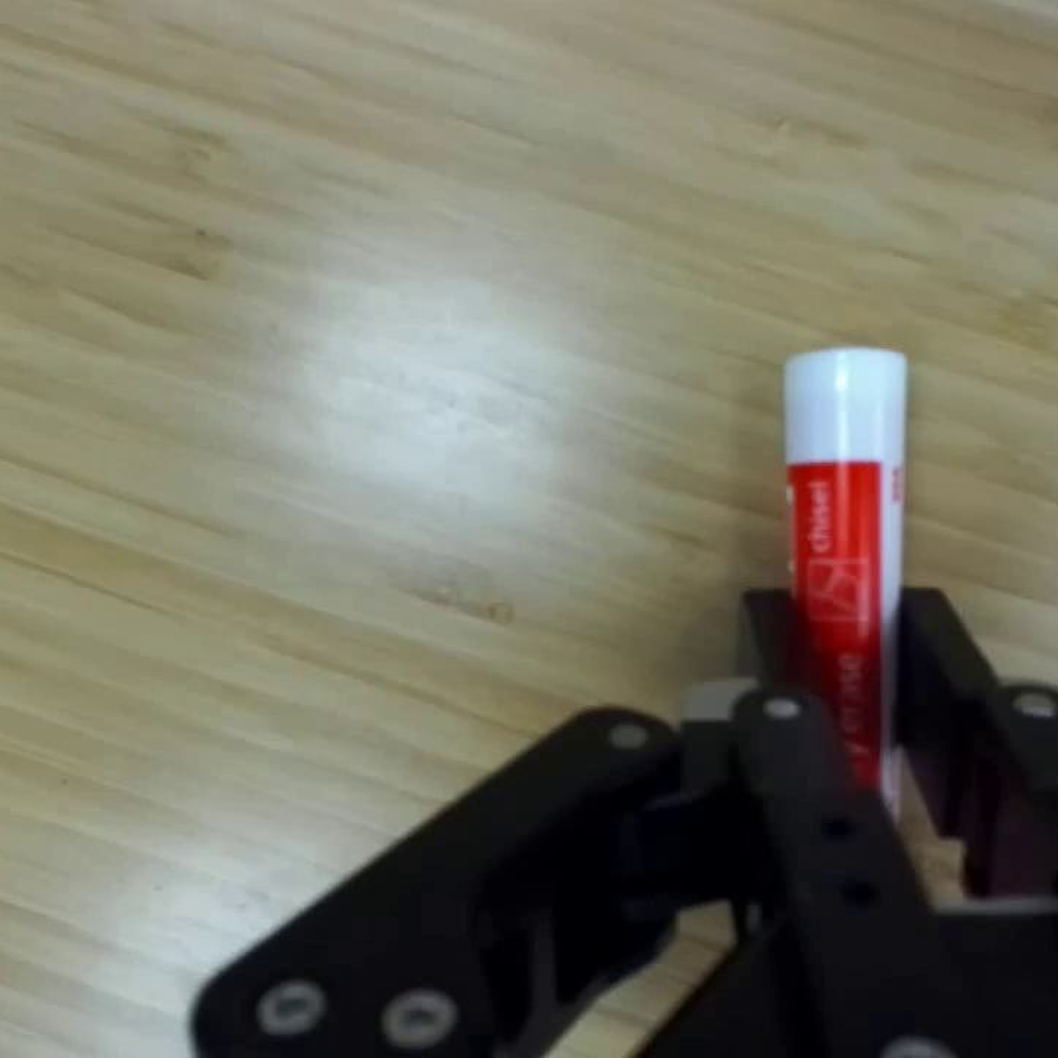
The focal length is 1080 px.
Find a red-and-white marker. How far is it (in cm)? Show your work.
Location: (841, 515)
Edge pixels: (792, 584), (900, 584)
Size in the image = 900 - 792 = 108 px
Physical size ≈ 1.6 cm
Distance from the camera = focal length * physical size / size in the image = 1080 * 1.6 / 108 = 16.0 cm
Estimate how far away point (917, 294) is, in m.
0.176
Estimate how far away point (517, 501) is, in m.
0.177
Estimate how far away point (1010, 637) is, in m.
0.175
